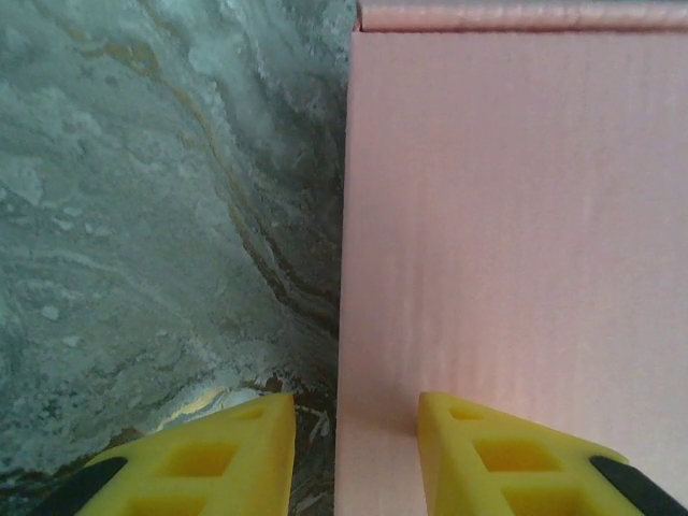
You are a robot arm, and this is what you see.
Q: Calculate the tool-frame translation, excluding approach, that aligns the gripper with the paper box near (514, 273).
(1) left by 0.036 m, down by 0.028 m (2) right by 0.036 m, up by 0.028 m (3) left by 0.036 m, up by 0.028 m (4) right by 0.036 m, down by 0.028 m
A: 2
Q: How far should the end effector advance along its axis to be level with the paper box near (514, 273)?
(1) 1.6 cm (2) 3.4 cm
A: 1
